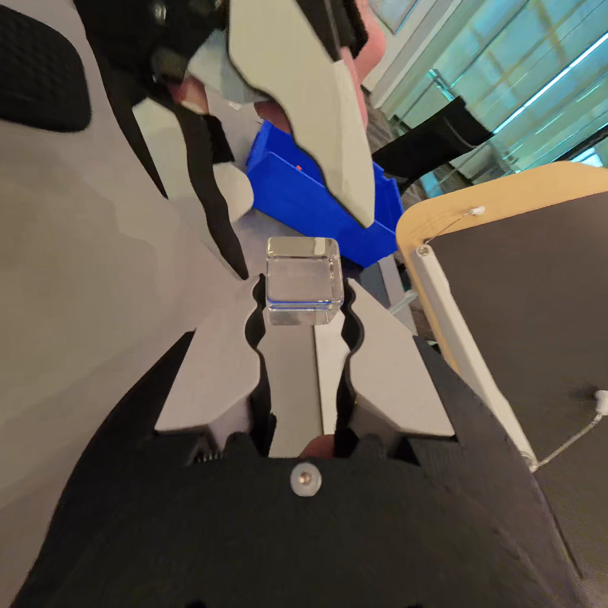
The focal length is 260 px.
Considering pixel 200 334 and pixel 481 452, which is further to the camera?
pixel 200 334

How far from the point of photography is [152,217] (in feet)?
1.016

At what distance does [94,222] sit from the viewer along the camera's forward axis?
26.9cm

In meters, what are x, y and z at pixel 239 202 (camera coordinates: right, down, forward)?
(-0.042, -0.066, 0.166)

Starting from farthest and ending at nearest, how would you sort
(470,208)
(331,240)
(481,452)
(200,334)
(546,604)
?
(470,208) > (331,240) > (200,334) > (481,452) > (546,604)

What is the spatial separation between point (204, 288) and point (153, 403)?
0.255m

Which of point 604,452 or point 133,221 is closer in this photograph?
point 604,452

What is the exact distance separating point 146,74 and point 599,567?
0.393 meters

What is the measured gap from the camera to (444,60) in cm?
405.2

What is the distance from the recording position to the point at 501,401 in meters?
0.202

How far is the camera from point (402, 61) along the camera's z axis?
3.941 meters

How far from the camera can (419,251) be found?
26.7 cm

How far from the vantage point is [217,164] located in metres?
0.148

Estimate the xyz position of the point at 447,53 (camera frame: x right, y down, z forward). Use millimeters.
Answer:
(2248, -3919, 3993)

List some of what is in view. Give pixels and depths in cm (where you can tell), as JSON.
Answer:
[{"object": "clear cube", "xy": [302, 289]}, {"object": "blue bin", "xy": [306, 197], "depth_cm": 38.4}, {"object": "grey table", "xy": [82, 246], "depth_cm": 25.2}]

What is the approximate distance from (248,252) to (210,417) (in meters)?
0.329

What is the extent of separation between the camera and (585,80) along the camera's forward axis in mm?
4274

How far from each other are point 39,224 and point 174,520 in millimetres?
322
